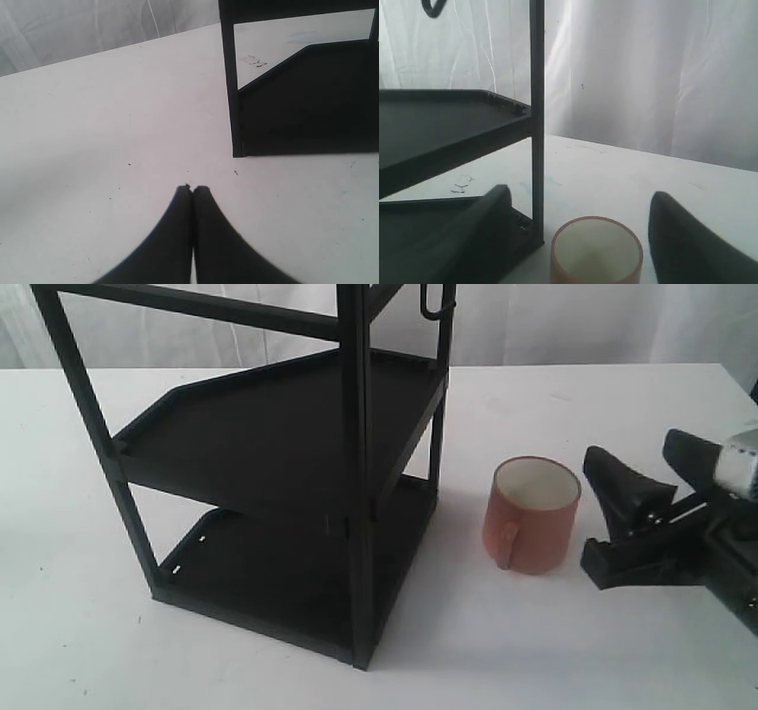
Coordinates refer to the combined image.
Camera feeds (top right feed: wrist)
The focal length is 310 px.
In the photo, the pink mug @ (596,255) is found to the right of the gripper.
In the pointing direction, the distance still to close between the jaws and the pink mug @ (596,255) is 0.124 m.
